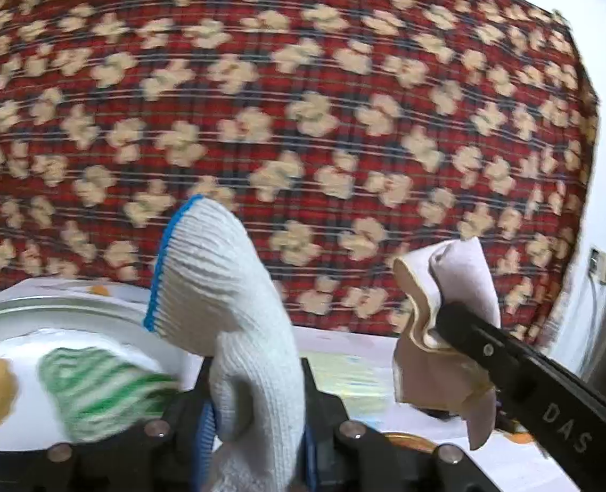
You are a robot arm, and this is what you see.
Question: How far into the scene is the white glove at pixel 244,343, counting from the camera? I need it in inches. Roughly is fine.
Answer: Maybe 4 inches.

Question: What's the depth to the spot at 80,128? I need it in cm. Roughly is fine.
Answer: Around 43 centimetres.

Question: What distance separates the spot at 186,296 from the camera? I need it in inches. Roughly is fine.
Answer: Depth: 4 inches.

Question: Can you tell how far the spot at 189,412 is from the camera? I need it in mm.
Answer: The depth is 80 millimetres.

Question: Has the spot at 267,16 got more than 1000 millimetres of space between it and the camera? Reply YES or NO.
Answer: NO

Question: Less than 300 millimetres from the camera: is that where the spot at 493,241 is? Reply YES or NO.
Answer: NO

